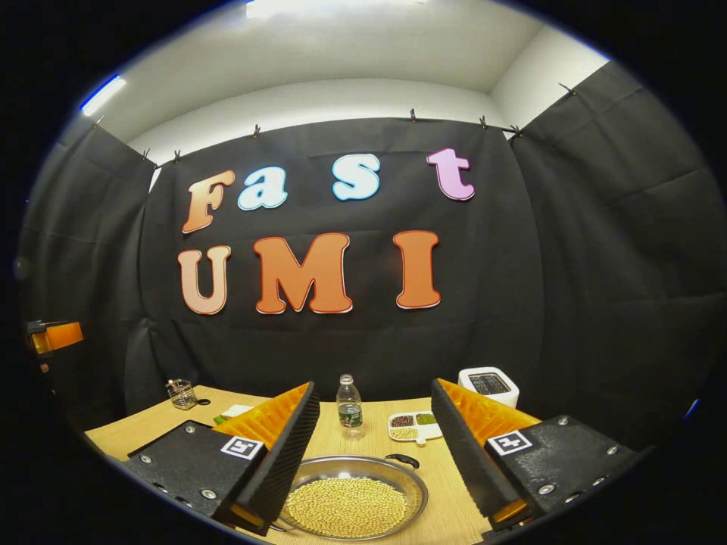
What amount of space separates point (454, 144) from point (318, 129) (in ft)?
2.00

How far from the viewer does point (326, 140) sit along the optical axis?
88.5 centimetres

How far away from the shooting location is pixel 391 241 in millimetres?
822

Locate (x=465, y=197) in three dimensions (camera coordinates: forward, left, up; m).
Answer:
(0.841, -0.392, 0.331)

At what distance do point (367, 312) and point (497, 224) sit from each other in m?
0.62

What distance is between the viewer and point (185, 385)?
0.55 meters

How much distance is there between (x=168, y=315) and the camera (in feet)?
2.55

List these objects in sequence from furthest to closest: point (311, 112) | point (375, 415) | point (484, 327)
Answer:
point (311, 112), point (484, 327), point (375, 415)

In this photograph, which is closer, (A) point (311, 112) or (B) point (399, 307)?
(B) point (399, 307)

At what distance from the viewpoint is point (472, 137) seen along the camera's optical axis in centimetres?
88.0

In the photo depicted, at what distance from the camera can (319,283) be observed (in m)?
0.81

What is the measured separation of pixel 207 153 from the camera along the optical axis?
87.2 cm

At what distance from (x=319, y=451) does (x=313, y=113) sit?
1.52 m

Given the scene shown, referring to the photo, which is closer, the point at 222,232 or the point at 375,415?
the point at 375,415

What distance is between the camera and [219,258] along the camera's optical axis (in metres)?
0.82

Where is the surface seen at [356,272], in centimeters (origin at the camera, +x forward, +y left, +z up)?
(81.1, 2.4, 0.2)

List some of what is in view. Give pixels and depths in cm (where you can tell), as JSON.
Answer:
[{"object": "water bottle", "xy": [347, 407]}, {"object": "shallow steel pot", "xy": [350, 504]}, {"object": "white box appliance", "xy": [488, 384], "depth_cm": 44.1}, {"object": "small glass", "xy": [181, 393]}]

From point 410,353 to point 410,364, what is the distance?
0.05 meters
